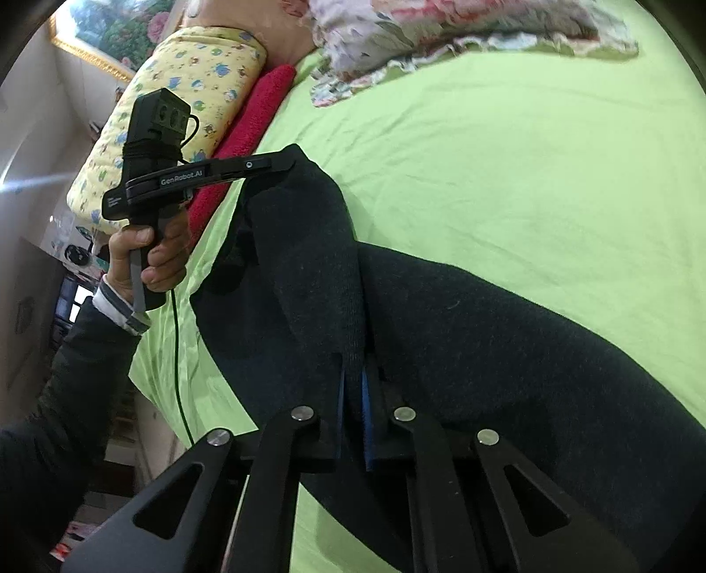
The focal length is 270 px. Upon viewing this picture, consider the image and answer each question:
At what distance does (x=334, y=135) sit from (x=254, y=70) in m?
0.377

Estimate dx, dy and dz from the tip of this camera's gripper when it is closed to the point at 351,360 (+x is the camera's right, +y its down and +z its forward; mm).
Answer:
(-1, -5, -12)

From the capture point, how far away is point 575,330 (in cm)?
8.7

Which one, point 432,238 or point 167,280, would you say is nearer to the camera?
point 432,238

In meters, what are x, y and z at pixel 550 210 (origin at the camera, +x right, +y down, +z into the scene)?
(0.119, -0.048, 0.124)

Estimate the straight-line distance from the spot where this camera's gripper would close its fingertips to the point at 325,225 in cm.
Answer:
9.5

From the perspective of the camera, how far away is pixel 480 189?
0.520ft

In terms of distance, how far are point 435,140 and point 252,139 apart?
0.382m

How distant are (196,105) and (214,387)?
1.678 ft

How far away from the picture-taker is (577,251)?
10.9cm

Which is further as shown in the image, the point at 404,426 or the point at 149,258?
the point at 149,258

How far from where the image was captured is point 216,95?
0.390 meters

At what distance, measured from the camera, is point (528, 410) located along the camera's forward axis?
3.34 inches

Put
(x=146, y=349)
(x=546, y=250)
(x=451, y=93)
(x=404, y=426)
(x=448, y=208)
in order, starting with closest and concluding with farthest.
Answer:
(x=404, y=426)
(x=546, y=250)
(x=448, y=208)
(x=451, y=93)
(x=146, y=349)

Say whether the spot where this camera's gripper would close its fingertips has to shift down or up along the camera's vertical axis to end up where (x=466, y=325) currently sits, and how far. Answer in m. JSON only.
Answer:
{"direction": "up", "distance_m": 0.021}

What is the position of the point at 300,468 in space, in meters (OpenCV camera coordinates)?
(-0.014, 0.051, 0.065)

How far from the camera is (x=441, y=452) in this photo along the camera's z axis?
6.0 cm

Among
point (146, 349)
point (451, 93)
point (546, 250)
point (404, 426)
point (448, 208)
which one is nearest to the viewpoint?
point (404, 426)

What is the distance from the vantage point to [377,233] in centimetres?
20.1

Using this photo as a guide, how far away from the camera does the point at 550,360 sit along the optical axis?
0.088 m

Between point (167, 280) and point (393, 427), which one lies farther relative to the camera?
point (167, 280)

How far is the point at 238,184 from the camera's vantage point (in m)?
0.418

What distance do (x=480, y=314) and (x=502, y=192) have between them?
0.294ft

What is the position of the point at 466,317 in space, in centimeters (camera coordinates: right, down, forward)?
(5.5, 1.2, 11.9)

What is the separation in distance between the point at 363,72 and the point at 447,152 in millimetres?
255

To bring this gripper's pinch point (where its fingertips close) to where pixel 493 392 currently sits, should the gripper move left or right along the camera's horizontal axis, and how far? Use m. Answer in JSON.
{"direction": "right", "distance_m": 0.060}

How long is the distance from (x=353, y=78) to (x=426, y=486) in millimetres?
455
